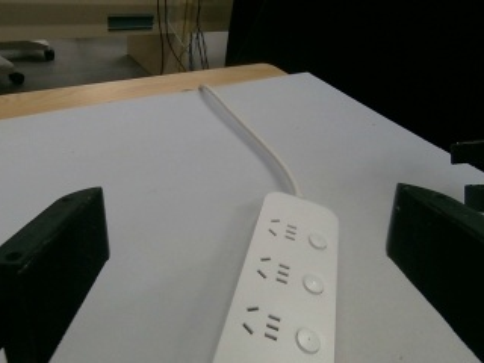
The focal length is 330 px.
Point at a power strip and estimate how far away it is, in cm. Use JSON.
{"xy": [279, 328], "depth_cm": 20.0}
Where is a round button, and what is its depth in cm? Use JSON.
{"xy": [307, 341], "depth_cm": 19.5}
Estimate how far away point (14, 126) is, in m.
0.36
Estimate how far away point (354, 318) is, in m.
0.25
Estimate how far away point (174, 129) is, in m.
0.41
